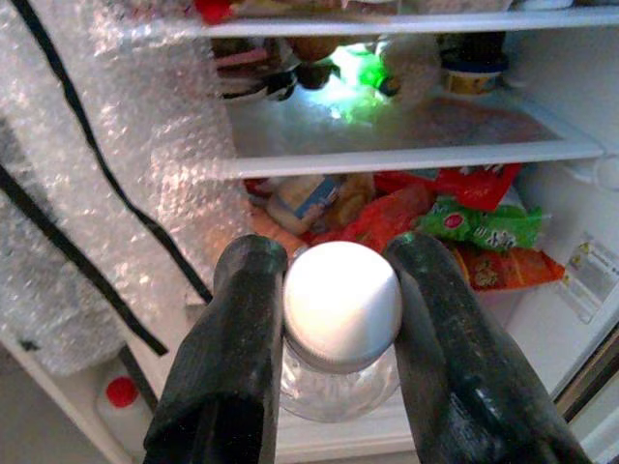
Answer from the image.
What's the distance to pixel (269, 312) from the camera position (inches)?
2.7
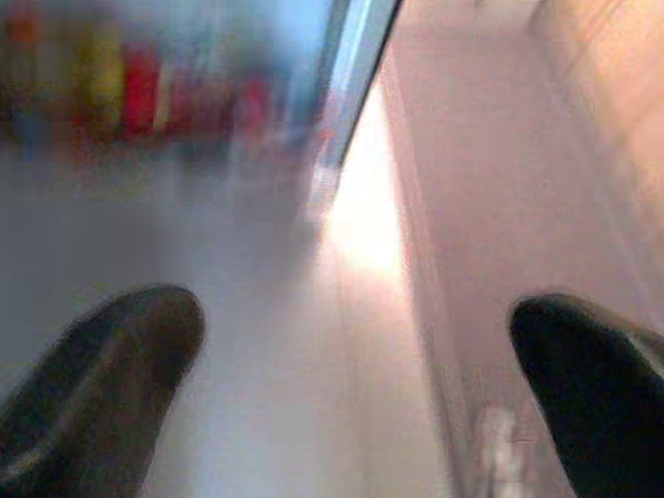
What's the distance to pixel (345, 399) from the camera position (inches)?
27.4
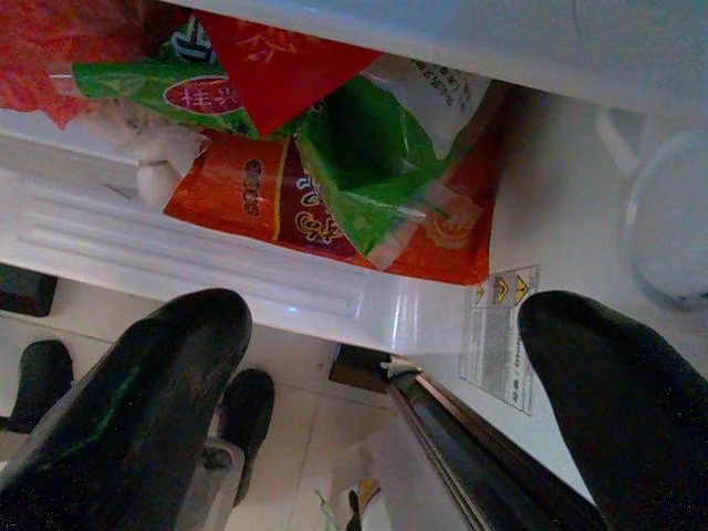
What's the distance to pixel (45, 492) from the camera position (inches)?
2.1
